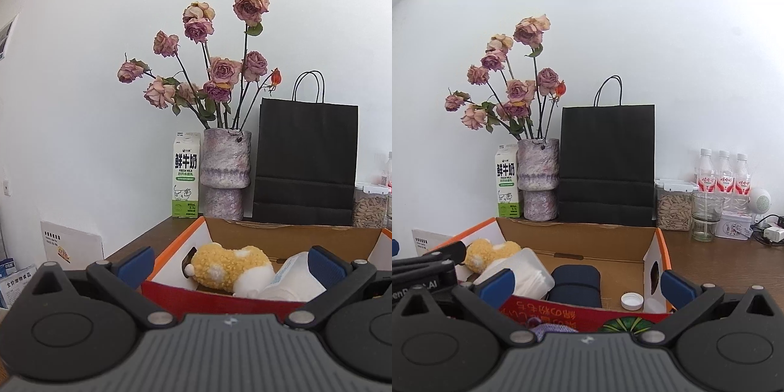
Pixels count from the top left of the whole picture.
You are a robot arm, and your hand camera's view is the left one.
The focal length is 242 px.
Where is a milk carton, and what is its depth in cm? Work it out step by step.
Location: (186, 178)
Edges: (172, 174), (198, 175)
Span in the image = √((198 − 172)² + (175 − 174)²) = 26 px
Real span ≈ 7.2 cm
Distance from the camera = focal length × real span / span in the image = 242 × 7.2 / 26 = 67.0 cm
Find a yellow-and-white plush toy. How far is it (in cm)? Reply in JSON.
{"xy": [231, 264], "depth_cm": 28.3}
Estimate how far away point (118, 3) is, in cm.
69.8
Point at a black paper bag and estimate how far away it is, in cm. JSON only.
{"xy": [306, 162], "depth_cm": 57.5}
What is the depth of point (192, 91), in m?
0.602
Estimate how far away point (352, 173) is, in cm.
54.6
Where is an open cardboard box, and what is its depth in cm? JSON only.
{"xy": [292, 239], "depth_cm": 39.9}
